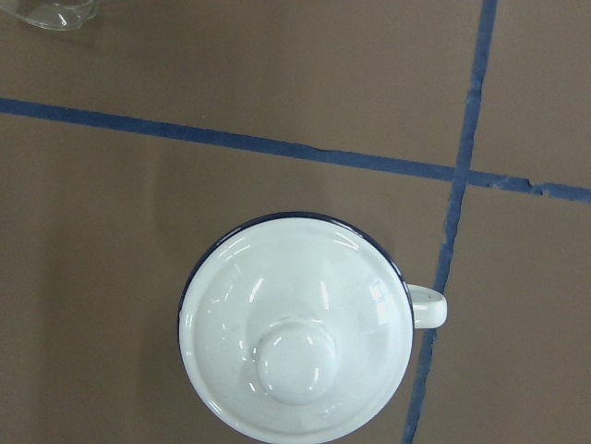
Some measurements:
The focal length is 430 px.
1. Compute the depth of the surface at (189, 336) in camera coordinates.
18.6 cm
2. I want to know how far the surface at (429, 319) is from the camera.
24.3 cm
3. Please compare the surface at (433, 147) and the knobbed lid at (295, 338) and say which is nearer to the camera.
the knobbed lid at (295, 338)
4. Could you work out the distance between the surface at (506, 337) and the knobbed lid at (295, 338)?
19.6 cm
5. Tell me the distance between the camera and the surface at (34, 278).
29.6 cm
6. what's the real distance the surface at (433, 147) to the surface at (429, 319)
11.7 cm
